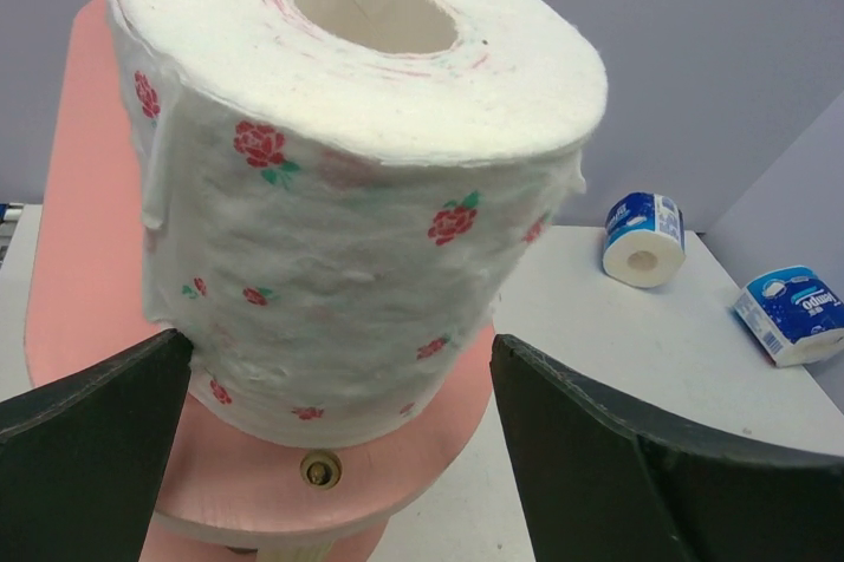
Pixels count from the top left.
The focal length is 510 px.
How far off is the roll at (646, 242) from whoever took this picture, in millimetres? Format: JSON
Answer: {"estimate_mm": 744}
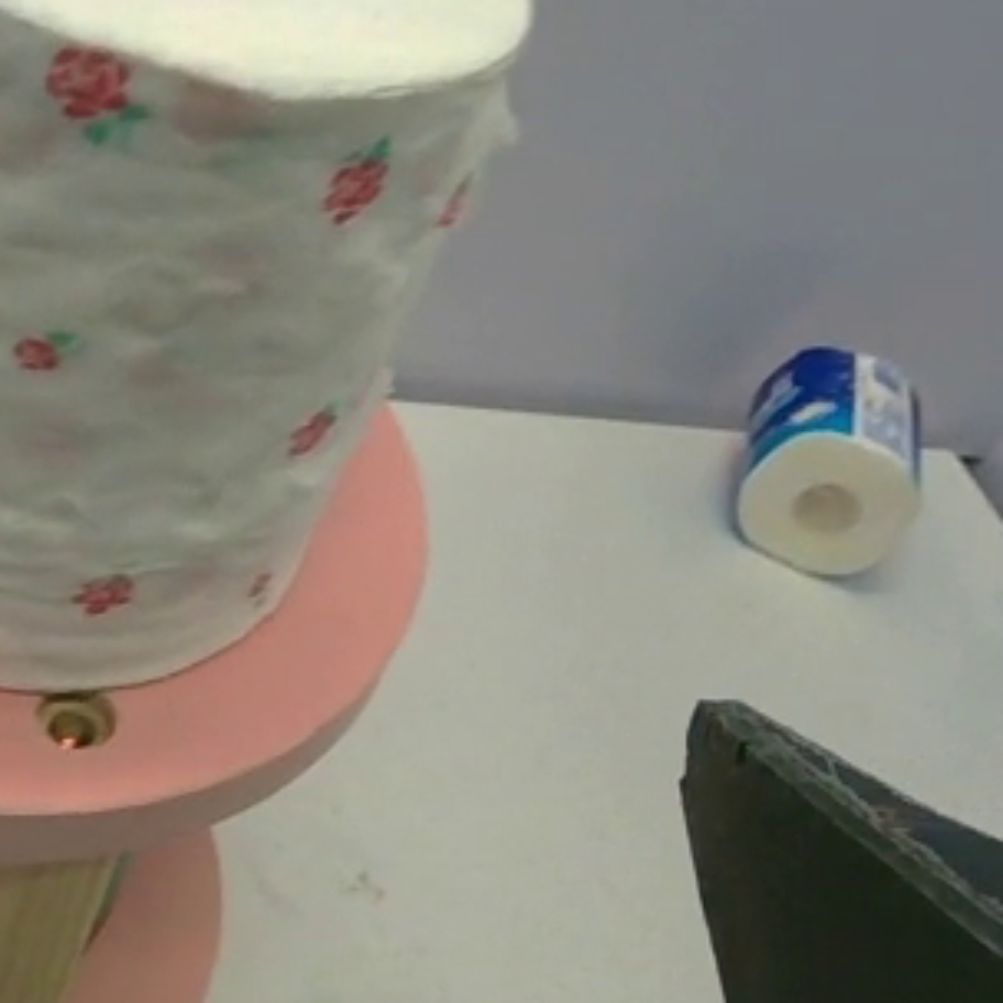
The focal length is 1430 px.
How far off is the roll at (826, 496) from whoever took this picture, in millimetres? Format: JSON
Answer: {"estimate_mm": 890}
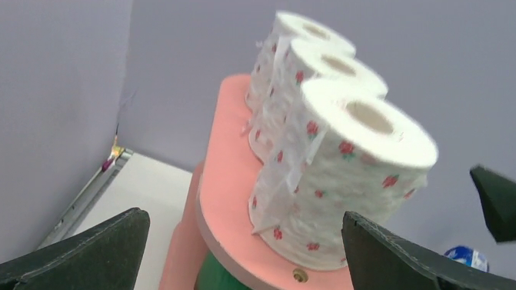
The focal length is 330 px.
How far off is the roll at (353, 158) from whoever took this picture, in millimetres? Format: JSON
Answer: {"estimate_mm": 200}
